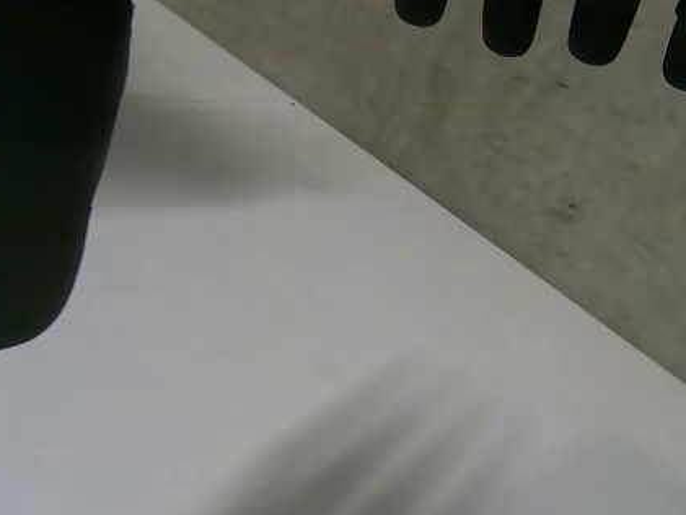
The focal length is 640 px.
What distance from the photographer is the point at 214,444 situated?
28.2cm

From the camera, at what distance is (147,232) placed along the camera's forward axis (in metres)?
0.415

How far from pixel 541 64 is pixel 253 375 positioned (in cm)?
43.8

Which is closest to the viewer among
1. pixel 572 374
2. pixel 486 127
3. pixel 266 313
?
pixel 266 313

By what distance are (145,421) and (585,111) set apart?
1.604 ft

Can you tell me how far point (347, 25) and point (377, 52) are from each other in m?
0.048

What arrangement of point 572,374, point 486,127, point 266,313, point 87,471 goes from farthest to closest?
1. point 486,127
2. point 572,374
3. point 266,313
4. point 87,471

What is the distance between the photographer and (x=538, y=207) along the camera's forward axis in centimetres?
63.3

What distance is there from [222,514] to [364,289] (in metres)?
0.235

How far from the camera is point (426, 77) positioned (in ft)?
2.210

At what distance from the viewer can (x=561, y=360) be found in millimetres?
506

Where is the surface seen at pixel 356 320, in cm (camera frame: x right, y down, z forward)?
(0.9, 4.1, 42.2)

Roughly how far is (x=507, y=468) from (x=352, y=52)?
19.93 inches

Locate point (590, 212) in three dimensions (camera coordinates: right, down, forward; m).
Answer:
(0.239, -0.044, 0.606)

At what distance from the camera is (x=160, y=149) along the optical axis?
0.523 metres

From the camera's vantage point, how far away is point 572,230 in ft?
2.028

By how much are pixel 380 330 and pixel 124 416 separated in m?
0.191

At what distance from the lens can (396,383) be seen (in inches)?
14.91

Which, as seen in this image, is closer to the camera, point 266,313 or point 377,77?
point 266,313

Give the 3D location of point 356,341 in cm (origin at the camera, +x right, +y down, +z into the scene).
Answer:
(0.9, 5.2, 40.0)

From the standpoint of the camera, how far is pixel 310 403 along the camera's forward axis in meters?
0.333

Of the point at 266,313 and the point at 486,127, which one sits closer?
the point at 266,313

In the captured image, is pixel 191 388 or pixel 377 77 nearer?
pixel 191 388
